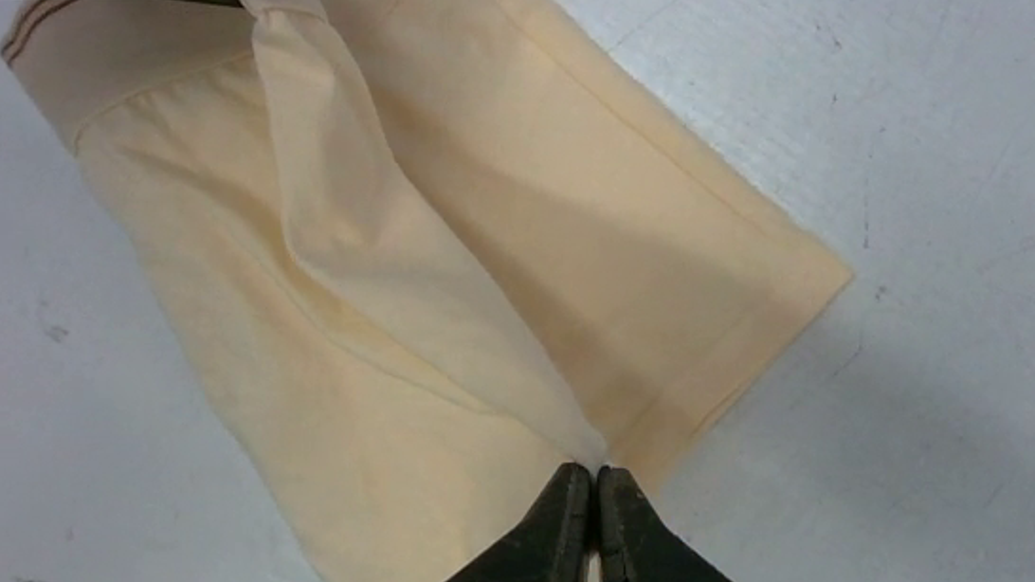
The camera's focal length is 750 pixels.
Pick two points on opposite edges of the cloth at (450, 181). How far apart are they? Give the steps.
Actual span ≈ 18.4 cm
Edges: (183, 340), (628, 76)
Span in pixels = √((628 − 183)² + (340 − 76)²) = 517 px
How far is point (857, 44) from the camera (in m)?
0.23
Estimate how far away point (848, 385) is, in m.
0.25
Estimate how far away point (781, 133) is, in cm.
24.2
